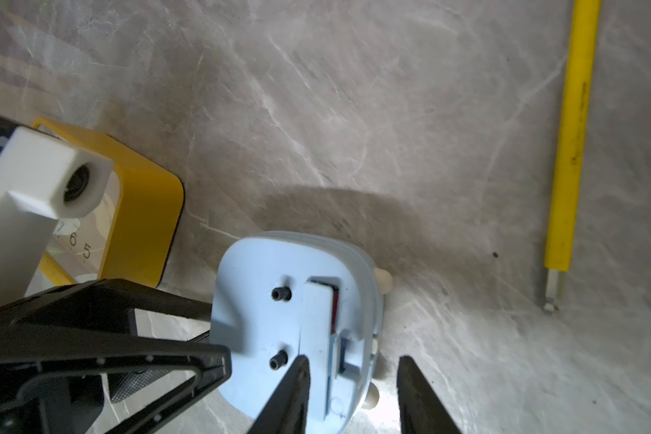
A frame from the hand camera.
Question: What distance along the pointing axis separates the jaws from the yellow stick @ (582, 48)? Report lengths in mm. Roughly is fine.
Answer: 71 mm

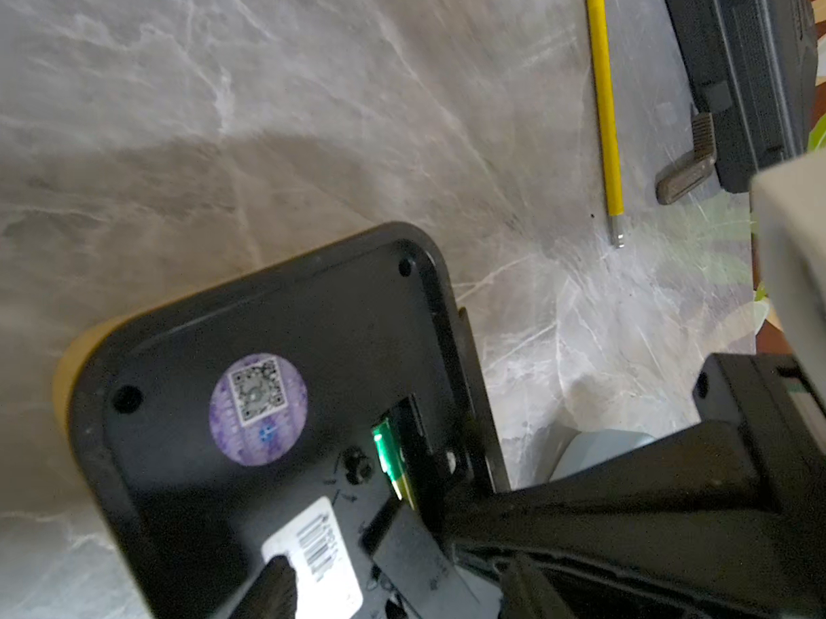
Question: What distance along the pointing axis separates the jaws from the white label @ (330, 598)? Report lengths in mm. Roughly is fine.
Answer: 11 mm

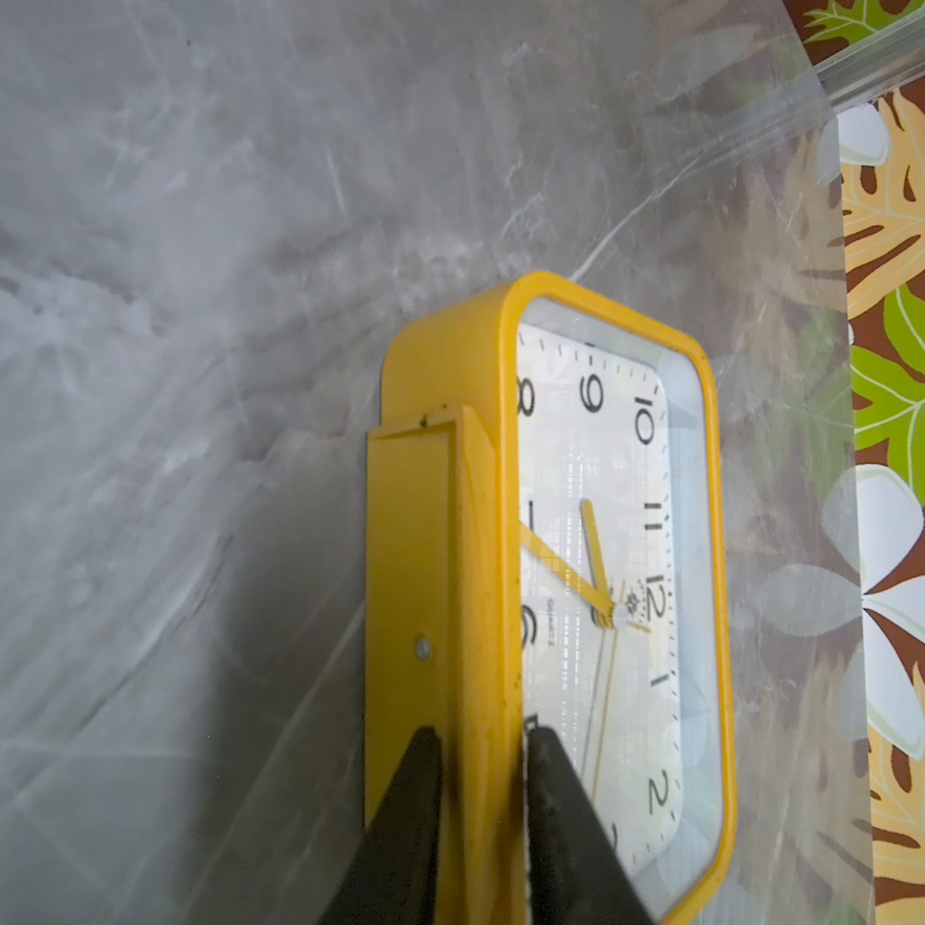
Question: What distance along the pointing axis separates the jaws from the alarm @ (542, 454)? Report lengths in mm. Roughly is fine.
Answer: 47 mm

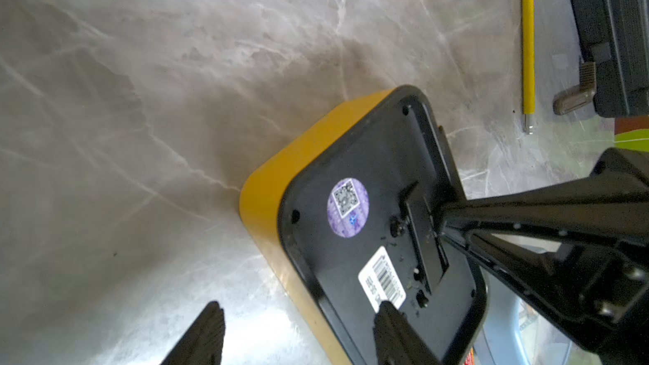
Question: What distance along the pointing axis separates the jaws from the white label @ (379, 279)? Report lengths in mm. Roughly is fine.
Answer: 29 mm

